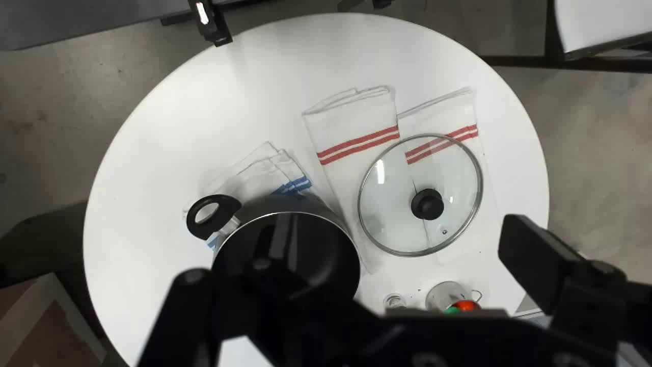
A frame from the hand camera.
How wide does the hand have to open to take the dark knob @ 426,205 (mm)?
For the dark knob @ 426,205, the width is 57 mm.
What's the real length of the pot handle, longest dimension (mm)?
The longest measurement of the pot handle is around 77 mm.
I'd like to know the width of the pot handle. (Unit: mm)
A grasp on the pot handle requires a jaw opening of about 55 mm.
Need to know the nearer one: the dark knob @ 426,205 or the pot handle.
Between the dark knob @ 426,205 and the pot handle, the one closer to the camera is the pot handle.
